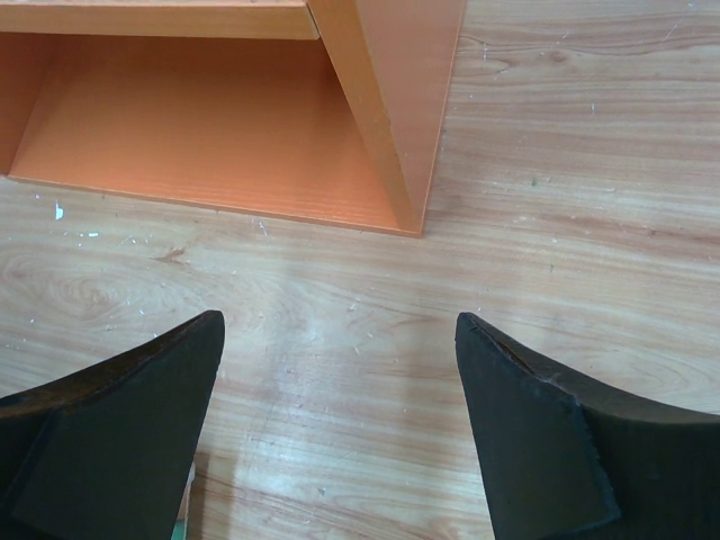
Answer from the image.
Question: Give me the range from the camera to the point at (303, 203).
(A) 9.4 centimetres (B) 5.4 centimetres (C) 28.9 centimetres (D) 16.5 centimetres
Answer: (C)

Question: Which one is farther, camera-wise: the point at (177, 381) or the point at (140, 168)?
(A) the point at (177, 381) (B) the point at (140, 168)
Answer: (B)

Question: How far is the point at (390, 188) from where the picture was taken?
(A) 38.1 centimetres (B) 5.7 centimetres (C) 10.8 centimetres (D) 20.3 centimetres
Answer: (D)

